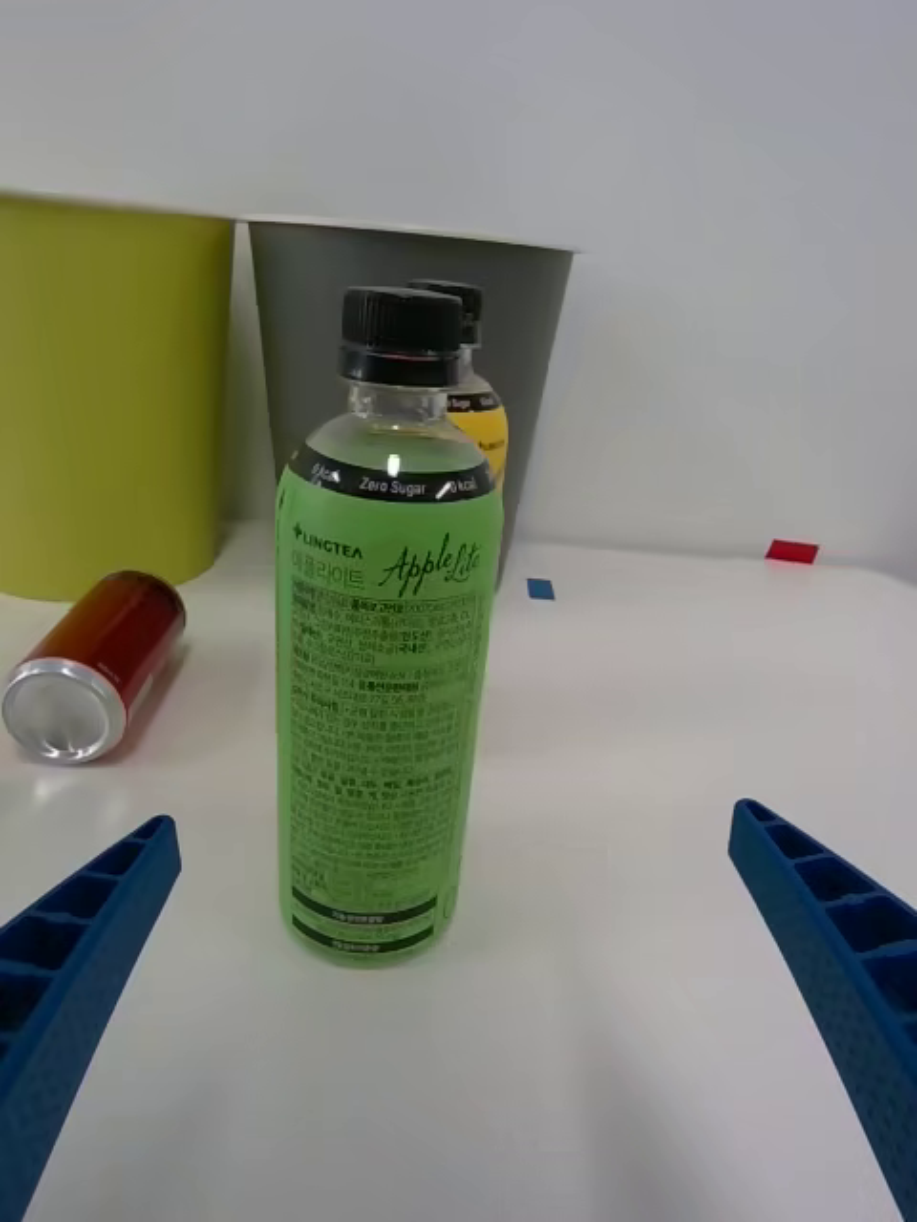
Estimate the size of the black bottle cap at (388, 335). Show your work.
Real size ≈ 2.8 cm
Endpoints: (343, 332), (459, 341)
Size in pixels = √((459 - 343)² + (341 - 332)²) = 116 px
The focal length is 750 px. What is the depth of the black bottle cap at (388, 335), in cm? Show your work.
Depth = focal length × real size / size in pixels = 750 × 2.8 / 116 = 18.1 cm
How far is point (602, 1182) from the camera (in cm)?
19.8
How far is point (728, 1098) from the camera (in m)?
0.22
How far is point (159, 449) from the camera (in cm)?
45.1
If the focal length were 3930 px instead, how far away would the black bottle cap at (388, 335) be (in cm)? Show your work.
Depth = focal length × real size / size in pixels = 3930 × 2.8 / 116 = 94.9 cm
